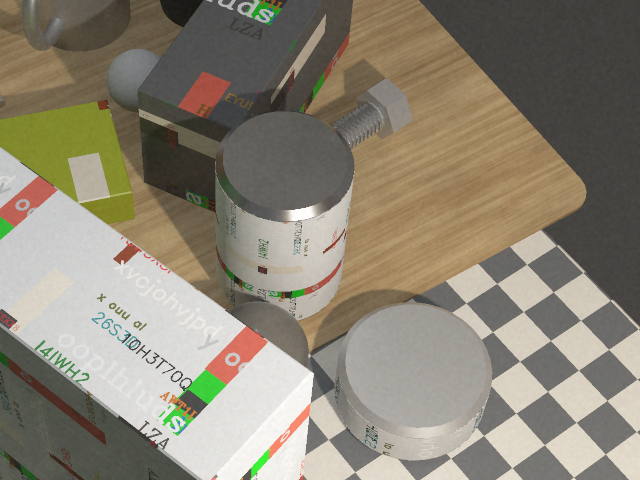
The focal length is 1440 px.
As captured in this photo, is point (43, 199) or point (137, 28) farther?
point (137, 28)

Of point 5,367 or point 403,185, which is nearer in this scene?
point 5,367

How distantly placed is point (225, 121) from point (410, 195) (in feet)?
0.476

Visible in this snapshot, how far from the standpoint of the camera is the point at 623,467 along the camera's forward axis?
0.796 meters

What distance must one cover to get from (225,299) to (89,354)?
1.188 feet

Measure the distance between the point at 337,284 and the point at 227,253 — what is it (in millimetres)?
75

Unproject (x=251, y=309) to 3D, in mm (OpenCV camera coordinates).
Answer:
(-37, 37, 774)

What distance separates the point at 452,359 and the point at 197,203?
0.191m

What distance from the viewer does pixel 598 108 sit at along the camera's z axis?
2.077 m

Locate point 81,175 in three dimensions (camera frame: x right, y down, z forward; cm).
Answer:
(-14.1, -3.8, 85.0)

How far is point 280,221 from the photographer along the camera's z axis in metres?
0.745

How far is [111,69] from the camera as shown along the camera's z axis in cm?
89.3

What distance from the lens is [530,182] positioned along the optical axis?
35.48 inches

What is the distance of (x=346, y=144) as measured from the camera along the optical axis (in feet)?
2.536

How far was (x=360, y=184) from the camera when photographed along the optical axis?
893mm

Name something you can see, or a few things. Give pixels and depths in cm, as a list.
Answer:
- box [232, 82]: 81.8 cm

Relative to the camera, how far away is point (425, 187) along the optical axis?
0.894 meters

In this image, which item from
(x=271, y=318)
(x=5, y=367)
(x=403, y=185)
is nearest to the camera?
(x=5, y=367)
